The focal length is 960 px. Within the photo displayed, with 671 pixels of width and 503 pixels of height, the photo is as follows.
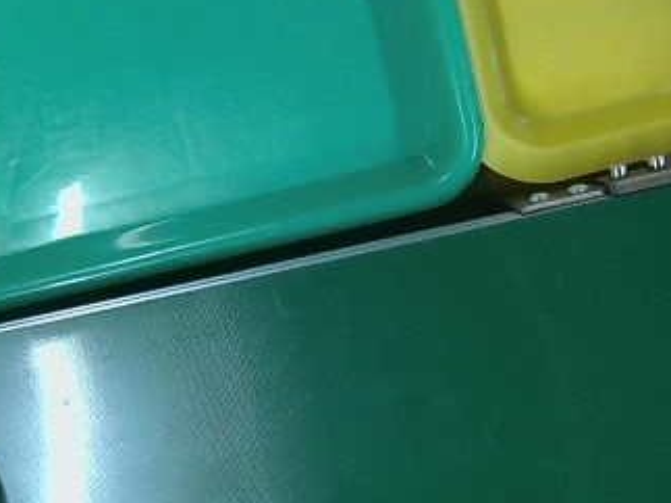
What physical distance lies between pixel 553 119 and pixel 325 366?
149mm

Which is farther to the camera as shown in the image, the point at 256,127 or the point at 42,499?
the point at 256,127

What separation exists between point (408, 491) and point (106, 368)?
130 mm

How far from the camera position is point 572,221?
1.190 ft

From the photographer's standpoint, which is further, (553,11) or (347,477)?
(553,11)

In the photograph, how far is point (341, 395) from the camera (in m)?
0.378

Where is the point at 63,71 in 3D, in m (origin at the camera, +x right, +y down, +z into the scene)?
(-0.118, -0.077, 0.431)

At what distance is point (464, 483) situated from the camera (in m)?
0.378

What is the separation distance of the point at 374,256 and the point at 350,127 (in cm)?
7.7

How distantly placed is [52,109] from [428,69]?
165 mm

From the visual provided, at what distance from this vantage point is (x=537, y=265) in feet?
1.200

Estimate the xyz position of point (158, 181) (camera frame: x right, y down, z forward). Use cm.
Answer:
(-7.8, -3.0, 43.4)

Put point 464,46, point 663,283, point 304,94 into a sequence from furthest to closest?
point 304,94 > point 464,46 > point 663,283

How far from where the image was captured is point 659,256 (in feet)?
1.188

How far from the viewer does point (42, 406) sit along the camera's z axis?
388 millimetres

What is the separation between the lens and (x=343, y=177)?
0.423m

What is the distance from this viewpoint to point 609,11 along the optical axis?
1.357ft

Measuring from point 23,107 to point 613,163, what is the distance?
255 mm

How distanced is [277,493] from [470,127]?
0.168 metres

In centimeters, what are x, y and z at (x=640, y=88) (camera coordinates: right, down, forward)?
(13.2, -7.1, 41.7)

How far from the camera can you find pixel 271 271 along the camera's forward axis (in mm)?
376

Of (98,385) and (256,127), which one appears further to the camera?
(256,127)

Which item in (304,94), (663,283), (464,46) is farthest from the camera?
(304,94)
